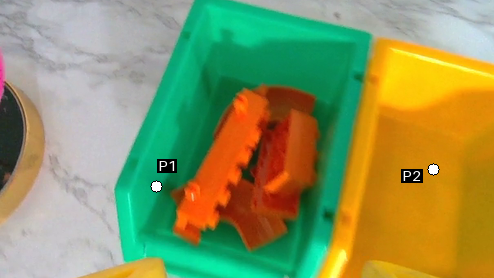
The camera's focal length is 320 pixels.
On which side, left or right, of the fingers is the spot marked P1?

Left.

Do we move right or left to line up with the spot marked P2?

Right.

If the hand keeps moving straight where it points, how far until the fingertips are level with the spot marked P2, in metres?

0.163 m.

